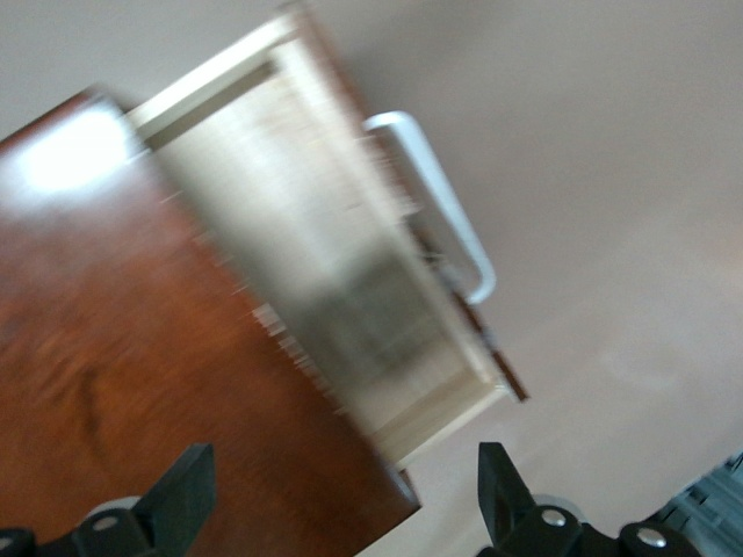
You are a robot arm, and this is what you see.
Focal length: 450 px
alignment offset from the tool axis to the handle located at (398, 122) (centimeters): right 2.8; up 16.8
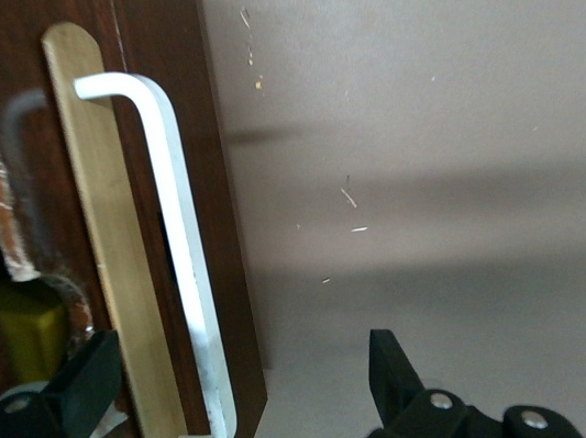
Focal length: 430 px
alignment offset from the tool axis to the handle (centimeters): left 3.1; up 8.8
